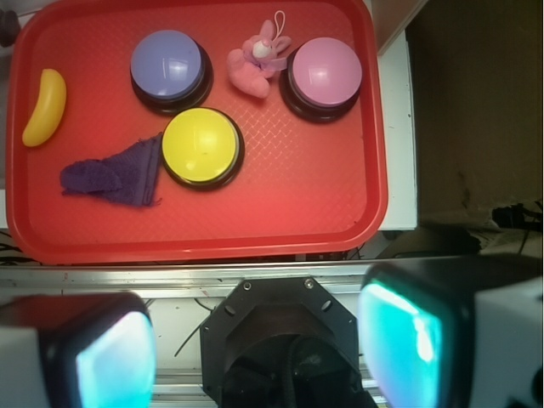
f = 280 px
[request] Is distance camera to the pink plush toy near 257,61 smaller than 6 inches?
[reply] no
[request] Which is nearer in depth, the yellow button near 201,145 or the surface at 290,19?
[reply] The yellow button near 201,145, by the look of it.
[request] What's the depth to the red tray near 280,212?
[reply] I'd say 11.6 inches.
